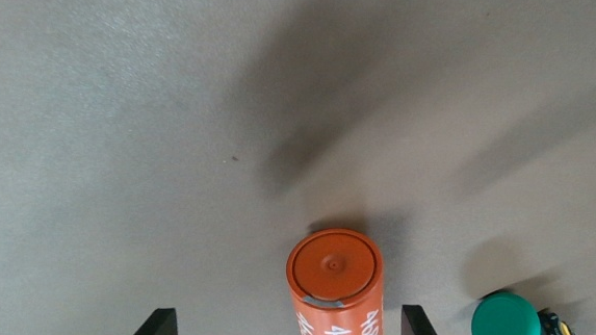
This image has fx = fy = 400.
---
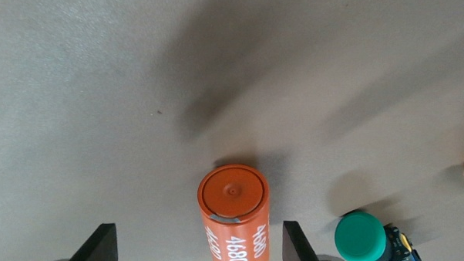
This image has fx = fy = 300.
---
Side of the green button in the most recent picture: right.
